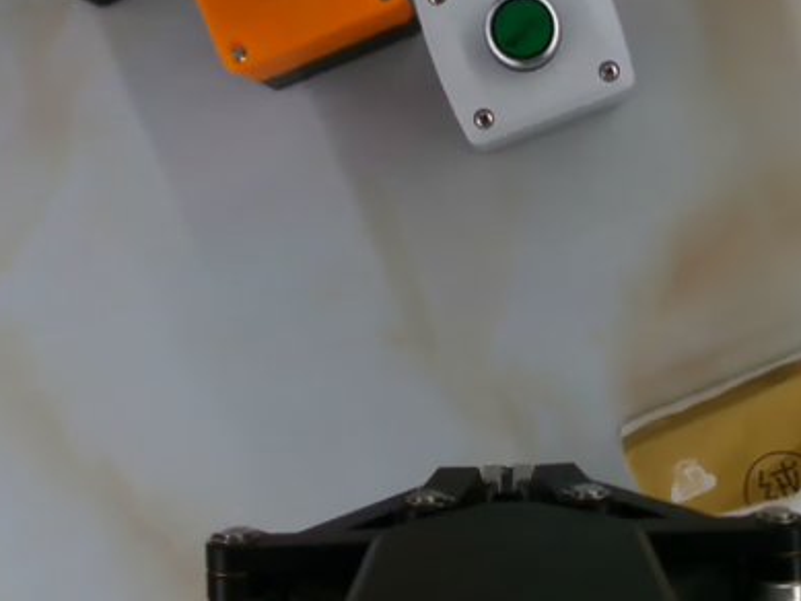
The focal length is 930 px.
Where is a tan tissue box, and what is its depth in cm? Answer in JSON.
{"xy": [727, 449], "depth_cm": 39.9}
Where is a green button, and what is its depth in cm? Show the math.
Location: (521, 27)
Edges: (499, 5), (547, 53)
Size in pixels = √((547 − 499)² + (53 − 5)²) = 68 px
Real size ≈ 2.6 cm
Distance = focal length × real size ÷ size in pixels = 930 × 2.6 ÷ 68 = 35.6 cm
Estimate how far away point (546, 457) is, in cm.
44.6
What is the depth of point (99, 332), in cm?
45.5
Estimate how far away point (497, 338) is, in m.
0.446
